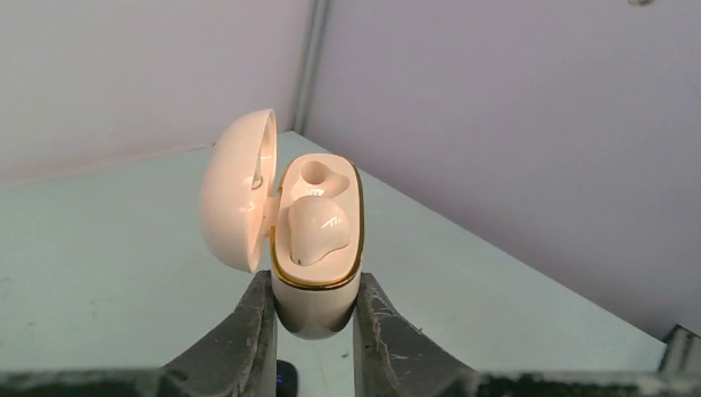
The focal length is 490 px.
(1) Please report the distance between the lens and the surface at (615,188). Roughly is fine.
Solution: It's 69 centimetres away.
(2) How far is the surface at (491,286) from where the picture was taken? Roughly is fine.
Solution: That's 66 centimetres.
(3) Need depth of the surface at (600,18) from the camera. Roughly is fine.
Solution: That's 65 centimetres.
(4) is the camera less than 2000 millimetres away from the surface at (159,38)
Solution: Yes
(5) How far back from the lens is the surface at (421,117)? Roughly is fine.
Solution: Roughly 84 centimetres.
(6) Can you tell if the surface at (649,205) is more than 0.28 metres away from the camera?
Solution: Yes
